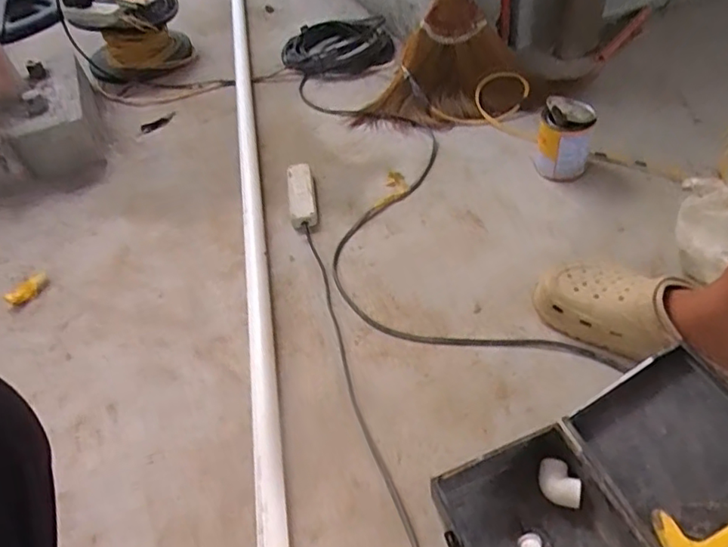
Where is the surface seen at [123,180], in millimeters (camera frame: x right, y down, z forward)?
(-469, -182, 1137)

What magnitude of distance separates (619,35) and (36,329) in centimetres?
129.3

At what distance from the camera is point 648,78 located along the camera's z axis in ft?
3.794

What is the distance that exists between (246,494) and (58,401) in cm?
34.8

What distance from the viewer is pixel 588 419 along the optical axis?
62.7cm

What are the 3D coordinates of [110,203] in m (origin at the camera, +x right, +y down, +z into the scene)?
(-0.457, -0.126, 1.052)

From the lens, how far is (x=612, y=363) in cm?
72.1

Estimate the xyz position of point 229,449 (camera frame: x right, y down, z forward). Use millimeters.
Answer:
(-156, 203, 673)

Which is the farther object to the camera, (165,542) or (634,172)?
(634,172)

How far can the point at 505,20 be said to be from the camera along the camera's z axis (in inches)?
50.68

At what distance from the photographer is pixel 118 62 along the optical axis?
1.435m

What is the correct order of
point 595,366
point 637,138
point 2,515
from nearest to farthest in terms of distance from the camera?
point 2,515, point 595,366, point 637,138

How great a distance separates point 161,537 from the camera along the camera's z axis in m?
0.623

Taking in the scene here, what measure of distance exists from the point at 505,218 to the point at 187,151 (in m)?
0.667

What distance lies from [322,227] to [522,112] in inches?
18.77

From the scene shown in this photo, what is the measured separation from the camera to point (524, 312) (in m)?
0.794

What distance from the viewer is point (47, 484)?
326mm

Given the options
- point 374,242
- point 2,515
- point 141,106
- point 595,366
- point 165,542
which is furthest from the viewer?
point 141,106

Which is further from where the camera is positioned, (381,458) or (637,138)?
(637,138)

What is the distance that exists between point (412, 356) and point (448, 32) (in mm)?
709

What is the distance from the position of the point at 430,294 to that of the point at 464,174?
28.6 centimetres

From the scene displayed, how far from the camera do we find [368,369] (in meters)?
0.757

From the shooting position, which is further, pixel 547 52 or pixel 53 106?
pixel 547 52
